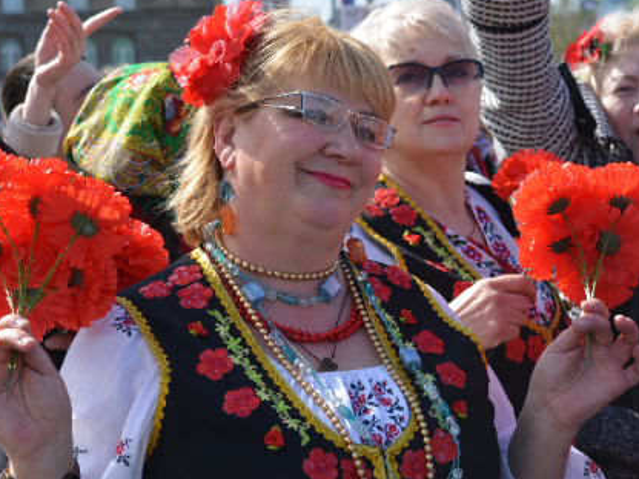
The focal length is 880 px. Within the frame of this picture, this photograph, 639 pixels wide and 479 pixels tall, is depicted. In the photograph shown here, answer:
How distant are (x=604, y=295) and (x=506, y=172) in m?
0.79

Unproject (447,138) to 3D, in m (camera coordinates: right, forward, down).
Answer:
(0.41, 2.82, -0.32)

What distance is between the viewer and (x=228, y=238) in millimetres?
2084

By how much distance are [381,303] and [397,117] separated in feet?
3.04

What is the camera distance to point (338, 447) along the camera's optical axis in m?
1.78

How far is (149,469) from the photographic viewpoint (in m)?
1.72

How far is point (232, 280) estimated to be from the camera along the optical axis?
78.7 inches

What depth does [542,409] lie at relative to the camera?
2032mm

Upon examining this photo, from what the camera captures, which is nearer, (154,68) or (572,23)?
(154,68)

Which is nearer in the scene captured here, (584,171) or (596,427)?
(584,171)

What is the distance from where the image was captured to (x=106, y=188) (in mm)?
1792

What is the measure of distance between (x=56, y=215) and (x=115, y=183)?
141cm

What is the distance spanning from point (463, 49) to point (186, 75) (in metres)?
1.18

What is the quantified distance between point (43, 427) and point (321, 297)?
2.44ft

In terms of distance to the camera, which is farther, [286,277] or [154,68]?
[154,68]

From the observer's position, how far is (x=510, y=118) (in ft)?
10.7

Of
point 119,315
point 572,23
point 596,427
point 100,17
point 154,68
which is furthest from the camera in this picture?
point 572,23

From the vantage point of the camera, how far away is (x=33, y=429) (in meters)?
1.51

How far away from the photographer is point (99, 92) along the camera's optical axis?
11.3 feet

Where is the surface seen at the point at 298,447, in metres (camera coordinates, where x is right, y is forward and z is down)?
(-0.04, 1.74, 0.41)

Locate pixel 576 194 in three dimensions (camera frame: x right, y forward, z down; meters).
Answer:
(0.57, 1.96, -0.10)

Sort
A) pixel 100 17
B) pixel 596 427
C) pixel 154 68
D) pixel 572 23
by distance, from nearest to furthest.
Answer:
1. pixel 596 427
2. pixel 154 68
3. pixel 100 17
4. pixel 572 23

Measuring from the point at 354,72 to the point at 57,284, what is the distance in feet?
2.61
